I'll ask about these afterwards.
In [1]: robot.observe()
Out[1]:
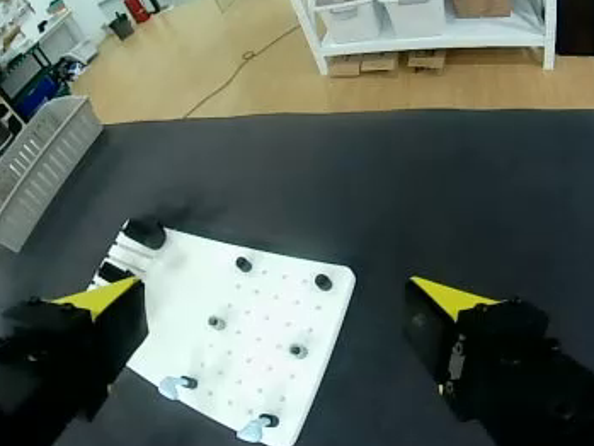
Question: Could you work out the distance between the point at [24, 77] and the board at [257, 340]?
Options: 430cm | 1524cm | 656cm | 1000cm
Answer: 430cm

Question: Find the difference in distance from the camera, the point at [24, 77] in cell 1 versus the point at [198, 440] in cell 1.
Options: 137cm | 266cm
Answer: 266cm

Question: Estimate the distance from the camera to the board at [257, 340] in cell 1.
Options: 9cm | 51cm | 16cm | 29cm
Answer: 29cm

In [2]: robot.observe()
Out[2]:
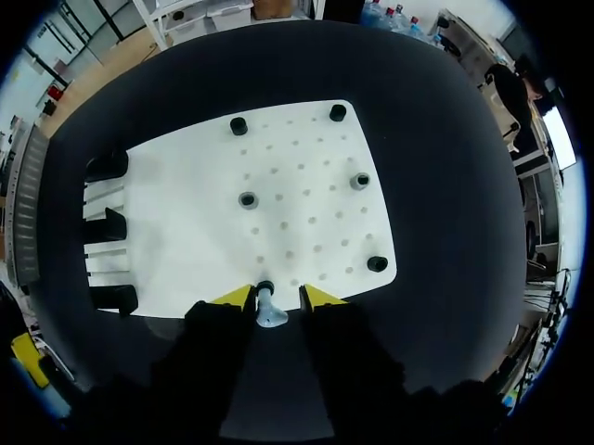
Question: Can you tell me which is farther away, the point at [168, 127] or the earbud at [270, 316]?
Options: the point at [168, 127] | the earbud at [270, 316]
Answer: the point at [168, 127]

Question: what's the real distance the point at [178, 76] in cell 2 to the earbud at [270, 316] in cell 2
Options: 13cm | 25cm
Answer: 25cm

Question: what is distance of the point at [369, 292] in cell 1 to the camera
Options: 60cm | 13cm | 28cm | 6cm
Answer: 28cm

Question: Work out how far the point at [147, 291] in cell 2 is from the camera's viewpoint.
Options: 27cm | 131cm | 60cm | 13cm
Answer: 13cm

